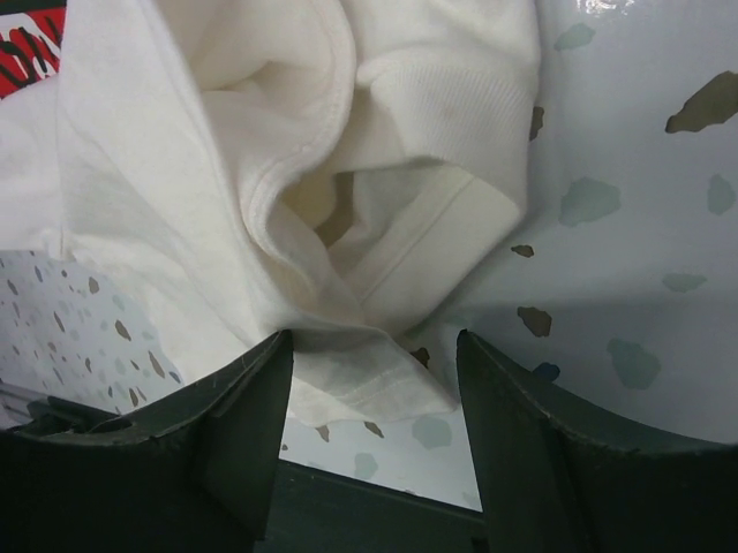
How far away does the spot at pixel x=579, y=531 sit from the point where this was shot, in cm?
Looks like 6.4 centimetres.
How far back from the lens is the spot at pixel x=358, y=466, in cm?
Roughly 21.4 centimetres.
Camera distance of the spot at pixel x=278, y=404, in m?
0.123 metres.
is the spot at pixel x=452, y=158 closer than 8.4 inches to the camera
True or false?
True.
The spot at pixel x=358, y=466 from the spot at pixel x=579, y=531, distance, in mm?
About 163 millimetres apart.
